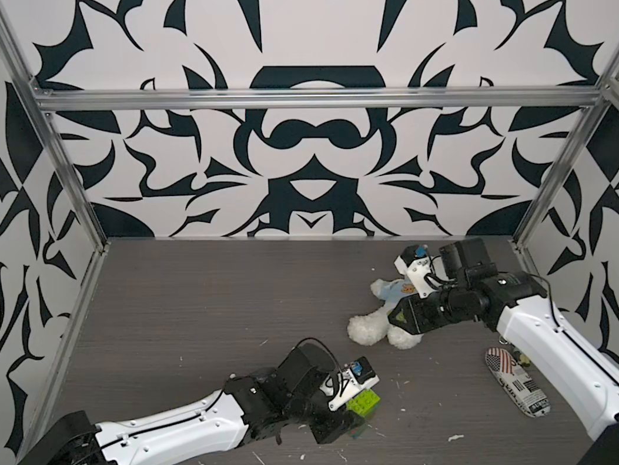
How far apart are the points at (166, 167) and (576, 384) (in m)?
0.960
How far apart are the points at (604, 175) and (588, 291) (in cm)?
25.4
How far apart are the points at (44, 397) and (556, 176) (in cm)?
130.8
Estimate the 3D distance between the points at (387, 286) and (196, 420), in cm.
65.8
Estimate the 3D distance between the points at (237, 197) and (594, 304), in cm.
87.6
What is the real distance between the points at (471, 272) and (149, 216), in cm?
87.6
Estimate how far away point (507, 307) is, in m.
0.567
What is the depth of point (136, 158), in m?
1.070
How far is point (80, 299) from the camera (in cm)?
116.9
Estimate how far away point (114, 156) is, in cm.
106.9
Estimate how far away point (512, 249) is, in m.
1.240
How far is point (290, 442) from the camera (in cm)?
88.2
